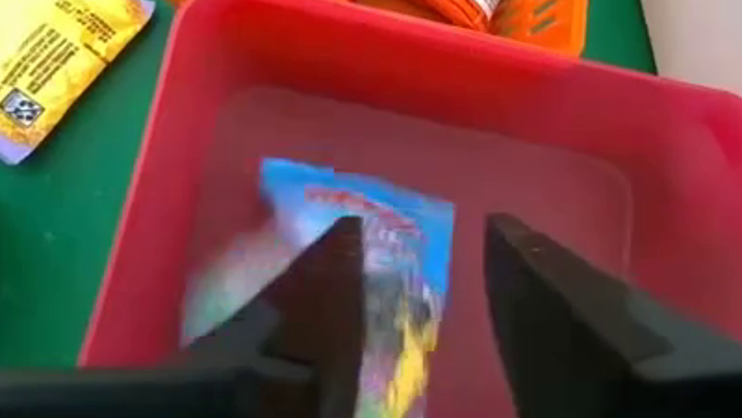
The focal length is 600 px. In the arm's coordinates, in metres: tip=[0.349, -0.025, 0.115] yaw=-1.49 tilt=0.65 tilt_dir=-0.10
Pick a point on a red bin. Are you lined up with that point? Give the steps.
Red bin: pixel (700, 188)
Going straight down, the gripper lands at: (348, 286)
Gap right in the image ≈ 0.117 m
Gap up in the image ≈ 0.033 m
Image right, in the arm's axes = (cos(yaw), sin(yaw)) = (cos(-1.49), sin(-1.49)) = (0.081, -0.997)
Image up, in the arm's axes = (-sin(yaw), cos(yaw)) = (0.997, 0.081)
Move = gap right · image right + gap up · image up = 0.117 · (0.081, -0.997) + 0.033 · (0.997, 0.081) = (0.042, -0.114) m
Goal = tip + move = (0.349, -0.025) + (0.042, -0.114) = (0.391, -0.139) m
Distance to move = √(0.042² + (-0.114)²) = 0.121 m
Lined up (within 0.02 m)? 0.121 ≥ 0.02, so no
